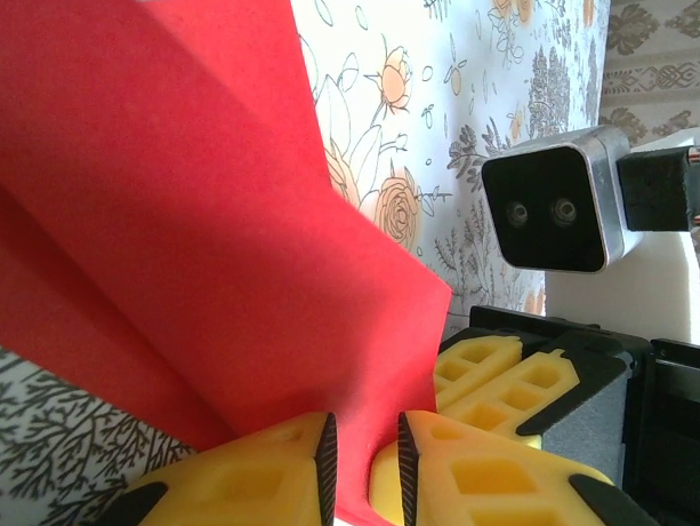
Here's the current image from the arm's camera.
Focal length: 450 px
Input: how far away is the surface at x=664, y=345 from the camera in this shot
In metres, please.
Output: 0.137
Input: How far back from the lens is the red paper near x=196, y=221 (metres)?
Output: 0.068
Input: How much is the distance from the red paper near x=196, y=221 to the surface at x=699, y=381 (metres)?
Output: 0.140
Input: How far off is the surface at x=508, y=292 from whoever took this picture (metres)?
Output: 0.259
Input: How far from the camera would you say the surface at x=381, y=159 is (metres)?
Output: 0.123
